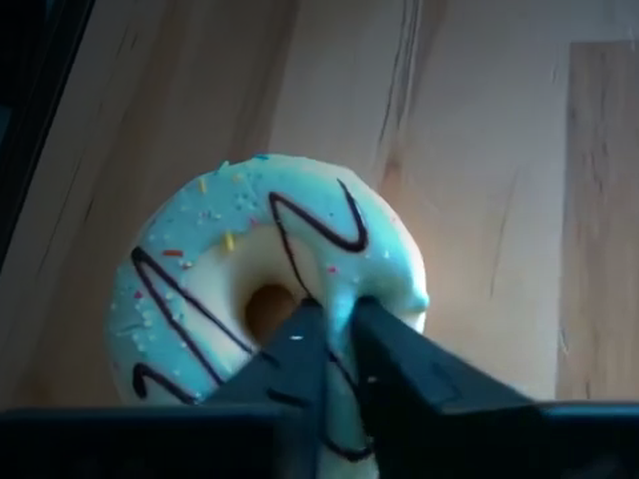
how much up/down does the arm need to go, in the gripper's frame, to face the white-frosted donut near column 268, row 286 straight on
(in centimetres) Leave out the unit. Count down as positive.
-0.8
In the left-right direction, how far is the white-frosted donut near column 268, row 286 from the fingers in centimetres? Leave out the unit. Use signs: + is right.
-1.9
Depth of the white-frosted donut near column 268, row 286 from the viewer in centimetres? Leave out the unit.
10.7
